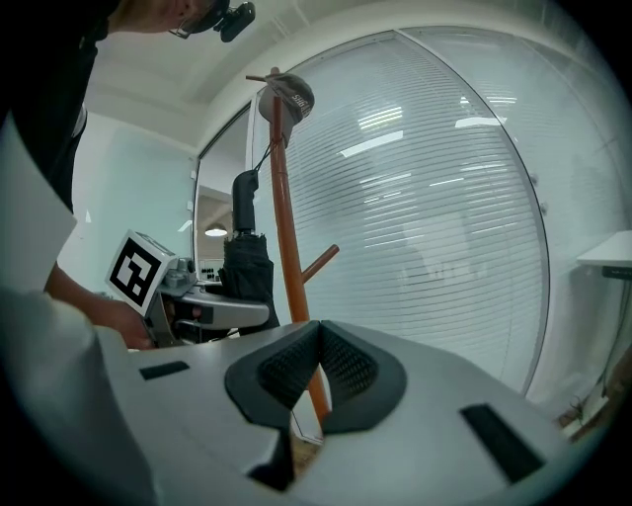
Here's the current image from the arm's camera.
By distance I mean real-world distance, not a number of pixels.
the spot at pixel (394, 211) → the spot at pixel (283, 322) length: 569 millimeters
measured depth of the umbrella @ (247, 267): 166 millimeters
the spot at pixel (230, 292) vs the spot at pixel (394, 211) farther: the spot at pixel (394, 211)
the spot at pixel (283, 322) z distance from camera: 561 millimeters
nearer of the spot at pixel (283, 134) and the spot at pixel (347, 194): the spot at pixel (283, 134)
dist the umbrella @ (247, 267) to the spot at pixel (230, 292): 36 millimeters
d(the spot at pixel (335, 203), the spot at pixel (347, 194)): 50 millimeters
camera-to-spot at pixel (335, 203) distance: 496 millimeters
